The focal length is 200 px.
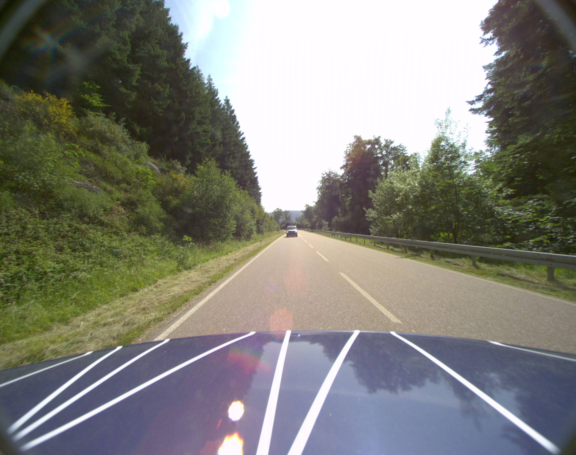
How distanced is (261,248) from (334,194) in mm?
64374

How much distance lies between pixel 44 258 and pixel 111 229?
10.4 ft

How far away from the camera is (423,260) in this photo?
29.9 ft

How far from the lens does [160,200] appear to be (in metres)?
15.0

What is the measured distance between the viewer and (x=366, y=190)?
42260mm

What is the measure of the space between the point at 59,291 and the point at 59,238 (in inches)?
102

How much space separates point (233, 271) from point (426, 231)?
11.8 metres

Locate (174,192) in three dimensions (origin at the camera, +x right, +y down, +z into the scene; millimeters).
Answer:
(-8843, -2849, 15646)

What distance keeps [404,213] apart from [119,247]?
1941 cm

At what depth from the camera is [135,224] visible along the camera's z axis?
10534mm

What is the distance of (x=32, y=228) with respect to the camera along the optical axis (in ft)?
20.1

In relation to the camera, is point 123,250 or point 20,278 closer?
point 20,278

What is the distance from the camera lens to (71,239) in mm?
6882

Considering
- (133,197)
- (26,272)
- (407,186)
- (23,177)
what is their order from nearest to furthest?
(26,272)
(23,177)
(133,197)
(407,186)

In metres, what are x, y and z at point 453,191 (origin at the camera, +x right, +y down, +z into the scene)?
(10.27, -2.38, 12.61)

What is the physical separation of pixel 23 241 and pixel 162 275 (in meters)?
3.53

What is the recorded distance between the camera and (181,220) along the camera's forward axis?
1461 centimetres

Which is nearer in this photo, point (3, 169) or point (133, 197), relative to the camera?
point (3, 169)

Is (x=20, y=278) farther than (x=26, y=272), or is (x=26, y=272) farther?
(x=26, y=272)

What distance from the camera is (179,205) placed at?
559 inches

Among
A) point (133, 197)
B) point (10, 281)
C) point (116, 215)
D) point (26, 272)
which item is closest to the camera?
point (10, 281)

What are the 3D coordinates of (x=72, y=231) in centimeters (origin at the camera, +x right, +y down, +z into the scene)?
(-762, 5, 711)

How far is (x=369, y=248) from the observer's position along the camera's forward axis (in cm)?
1430
